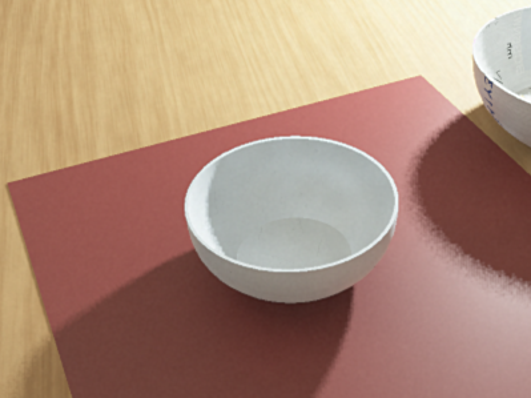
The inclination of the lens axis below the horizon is 39°.
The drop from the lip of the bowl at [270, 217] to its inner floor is 50 mm.
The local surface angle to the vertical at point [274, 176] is 28°.
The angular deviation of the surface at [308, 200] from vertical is 49°.
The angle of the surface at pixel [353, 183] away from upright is 23°.
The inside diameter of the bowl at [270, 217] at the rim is 133 mm.
